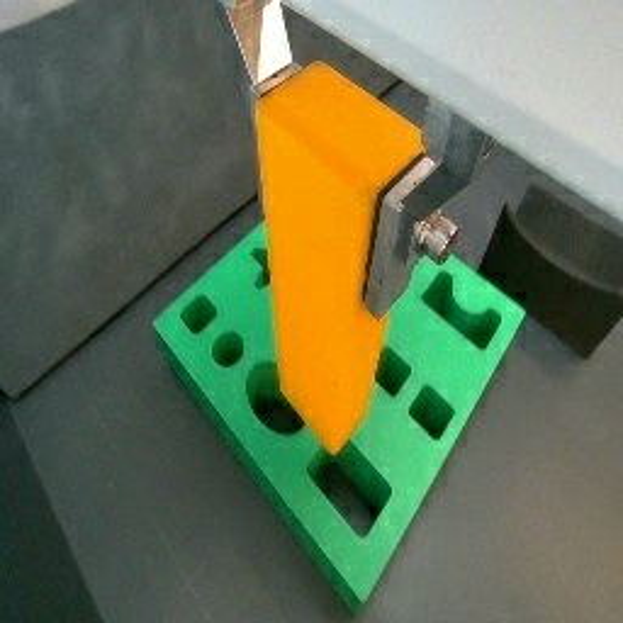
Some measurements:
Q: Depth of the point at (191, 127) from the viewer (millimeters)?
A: 422 millimeters
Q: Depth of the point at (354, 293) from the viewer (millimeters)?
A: 137 millimeters
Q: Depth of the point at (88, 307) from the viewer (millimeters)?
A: 370 millimeters
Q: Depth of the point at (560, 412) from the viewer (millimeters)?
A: 337 millimeters
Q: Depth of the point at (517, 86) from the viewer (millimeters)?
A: 63 millimeters
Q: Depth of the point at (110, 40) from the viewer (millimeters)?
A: 375 millimeters
